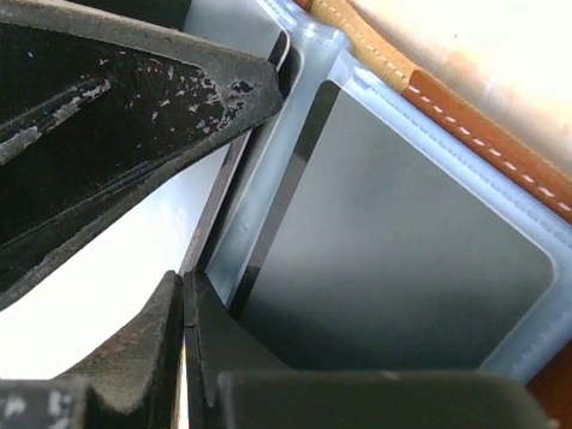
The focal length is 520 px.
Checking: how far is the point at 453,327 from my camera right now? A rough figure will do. That's 90 mm.
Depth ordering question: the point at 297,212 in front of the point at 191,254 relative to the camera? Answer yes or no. Yes.
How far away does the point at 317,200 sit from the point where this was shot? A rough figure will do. I'd estimate 111 mm.
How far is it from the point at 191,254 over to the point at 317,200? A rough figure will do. Approximately 54 mm.
